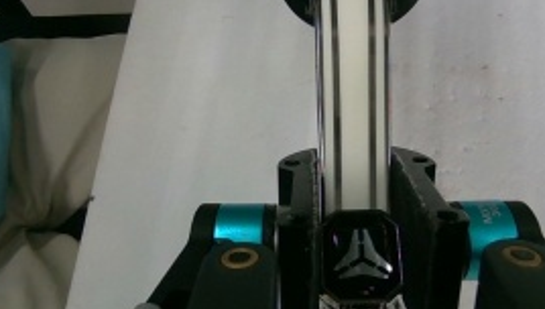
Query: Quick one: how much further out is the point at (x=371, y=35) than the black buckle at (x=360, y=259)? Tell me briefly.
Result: Estimated 0.8 in.
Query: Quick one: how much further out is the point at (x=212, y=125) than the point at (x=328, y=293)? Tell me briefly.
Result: Estimated 6.3 in.
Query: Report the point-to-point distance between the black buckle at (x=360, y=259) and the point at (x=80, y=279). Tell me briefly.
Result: Estimated: 7.2 in.
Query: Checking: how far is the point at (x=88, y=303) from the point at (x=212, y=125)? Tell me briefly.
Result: approx 4.3 in
